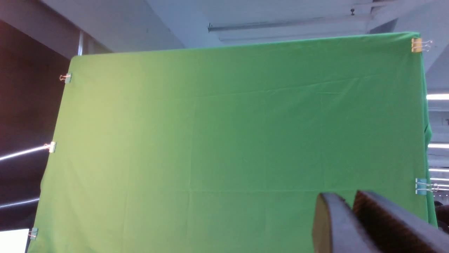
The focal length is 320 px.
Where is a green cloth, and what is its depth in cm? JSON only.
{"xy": [228, 140], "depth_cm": 64.9}
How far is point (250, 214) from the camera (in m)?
0.611
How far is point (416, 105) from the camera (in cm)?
57.4
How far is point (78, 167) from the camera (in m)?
0.730
